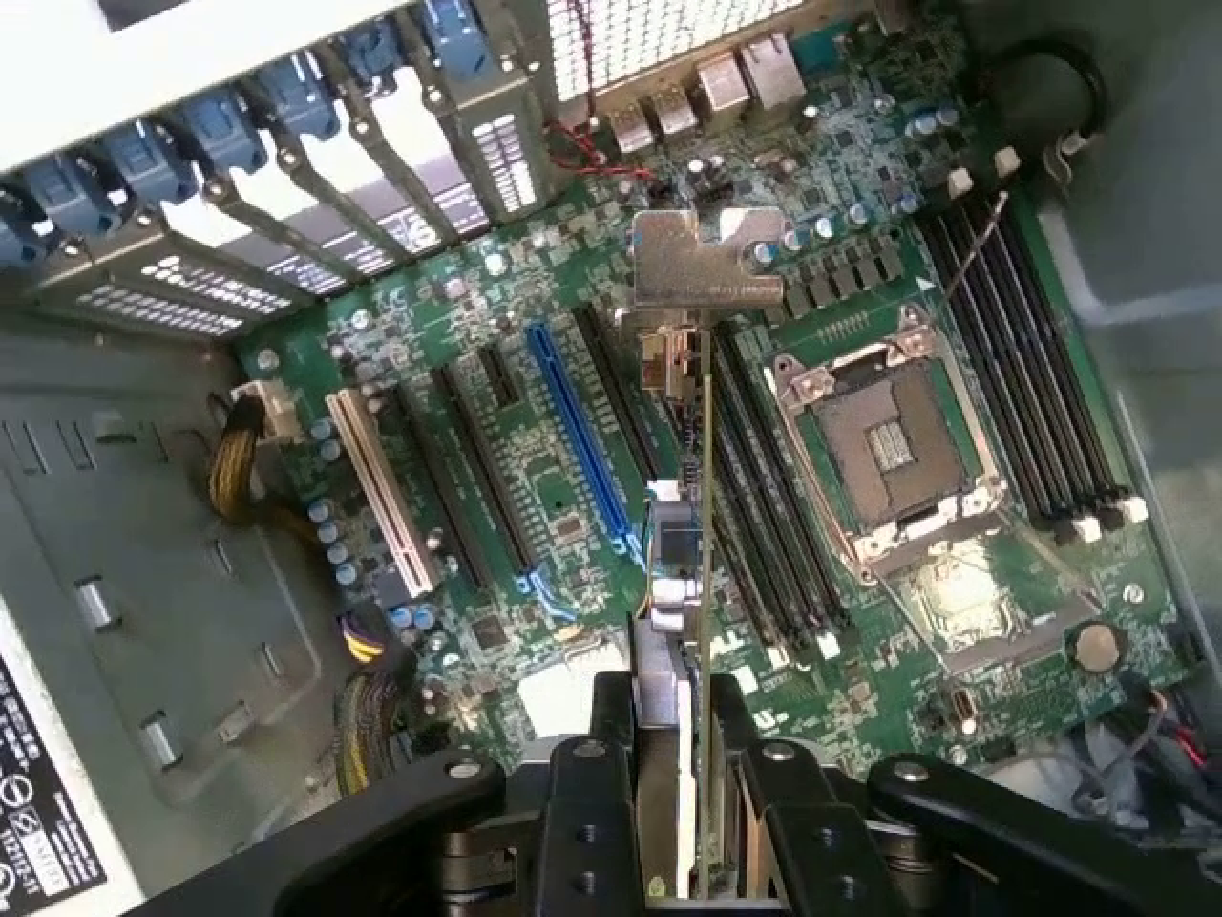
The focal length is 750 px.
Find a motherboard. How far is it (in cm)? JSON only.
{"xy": [940, 577], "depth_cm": 31.0}
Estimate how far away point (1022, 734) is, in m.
0.316
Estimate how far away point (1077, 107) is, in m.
0.263
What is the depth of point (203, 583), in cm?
23.4
